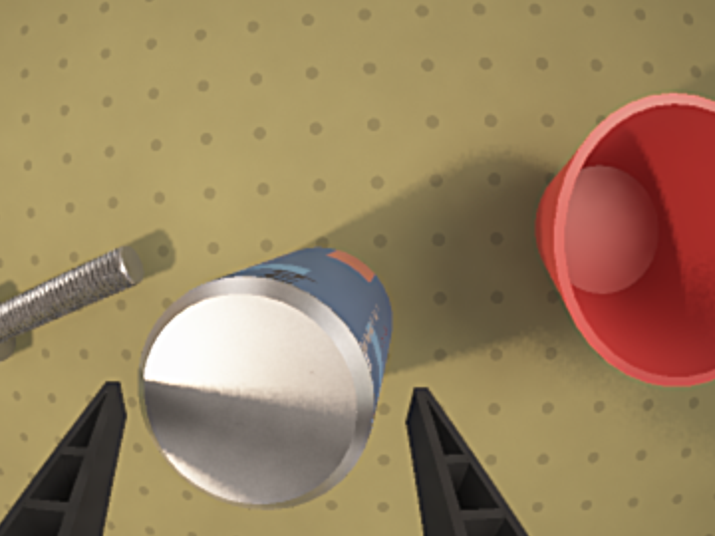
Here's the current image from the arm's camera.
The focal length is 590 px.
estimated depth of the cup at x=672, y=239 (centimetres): 23.2
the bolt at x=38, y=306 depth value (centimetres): 25.2
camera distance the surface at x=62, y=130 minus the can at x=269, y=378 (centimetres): 12.5
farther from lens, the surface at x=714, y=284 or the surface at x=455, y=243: surface at x=455, y=243
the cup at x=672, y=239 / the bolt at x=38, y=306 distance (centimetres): 29.2
